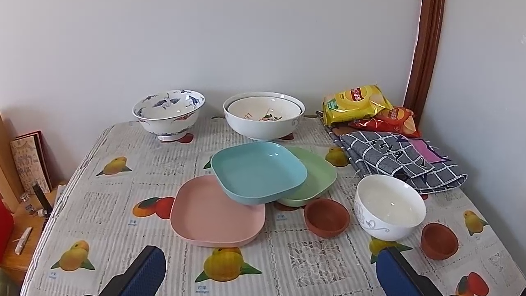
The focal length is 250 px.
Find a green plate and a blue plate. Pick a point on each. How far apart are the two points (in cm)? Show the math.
Green plate: at (314, 178), depth: about 48.0 cm
Blue plate: at (257, 170), depth: about 44.1 cm
Offset in the image plane: about 10.7 cm
Depth offset = 48.0 - 44.1 = 3.9 cm
Distance = sqrt(offset in the image plane^2 + depth offset^2) = sqrt(10.7^2 + 3.9^2) = 11.4 cm
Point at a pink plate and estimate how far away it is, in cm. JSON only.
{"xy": [210, 219], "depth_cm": 38.6}
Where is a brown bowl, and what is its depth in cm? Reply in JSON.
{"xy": [325, 216], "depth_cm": 39.4}
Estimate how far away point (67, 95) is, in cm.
56.2
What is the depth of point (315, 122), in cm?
69.6
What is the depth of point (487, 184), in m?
0.51
